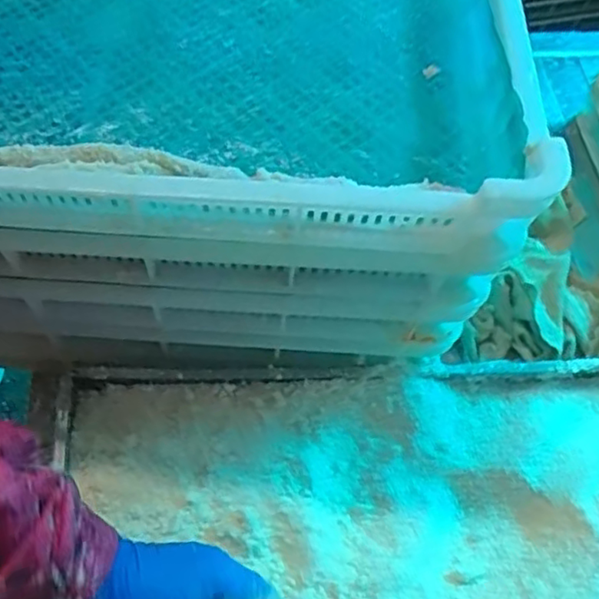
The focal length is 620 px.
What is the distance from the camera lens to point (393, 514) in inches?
19.51

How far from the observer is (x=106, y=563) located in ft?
1.149

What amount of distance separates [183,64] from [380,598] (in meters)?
0.422

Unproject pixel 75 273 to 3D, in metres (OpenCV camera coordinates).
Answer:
(-0.167, -0.017, 0.436)

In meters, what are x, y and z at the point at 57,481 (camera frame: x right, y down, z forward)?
(-0.149, 0.111, 0.352)

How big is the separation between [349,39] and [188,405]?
316 mm

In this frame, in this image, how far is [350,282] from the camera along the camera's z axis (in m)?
0.444

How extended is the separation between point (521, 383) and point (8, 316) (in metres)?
0.439

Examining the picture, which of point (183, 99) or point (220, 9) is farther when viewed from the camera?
point (220, 9)

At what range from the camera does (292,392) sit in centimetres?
52.2

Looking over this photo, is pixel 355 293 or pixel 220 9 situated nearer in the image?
pixel 355 293

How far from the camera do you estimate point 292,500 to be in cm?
48.3

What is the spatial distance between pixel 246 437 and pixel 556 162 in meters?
0.298

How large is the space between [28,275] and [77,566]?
212 mm

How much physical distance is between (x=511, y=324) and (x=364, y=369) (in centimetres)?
19.1

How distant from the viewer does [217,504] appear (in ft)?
1.542

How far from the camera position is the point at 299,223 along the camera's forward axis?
1.274 feet

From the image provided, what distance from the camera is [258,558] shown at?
0.463 m

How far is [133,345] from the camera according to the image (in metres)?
0.514

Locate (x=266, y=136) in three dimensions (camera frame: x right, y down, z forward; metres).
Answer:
(-0.027, -0.109, 0.429)
